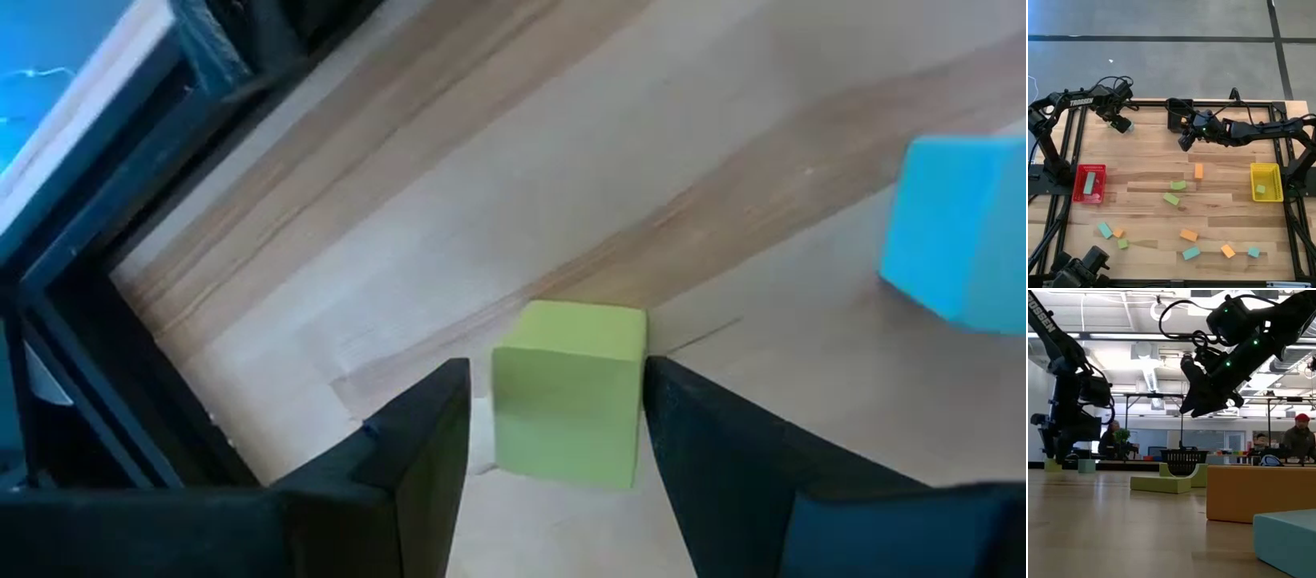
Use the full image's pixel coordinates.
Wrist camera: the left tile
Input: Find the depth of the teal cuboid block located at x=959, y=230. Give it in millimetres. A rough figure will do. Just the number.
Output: 81
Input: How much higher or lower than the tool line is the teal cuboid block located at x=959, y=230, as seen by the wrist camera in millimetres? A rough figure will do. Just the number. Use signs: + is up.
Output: 37
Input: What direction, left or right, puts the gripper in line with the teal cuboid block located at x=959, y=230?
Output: right
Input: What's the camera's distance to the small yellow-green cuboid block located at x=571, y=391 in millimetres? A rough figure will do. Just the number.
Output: 104
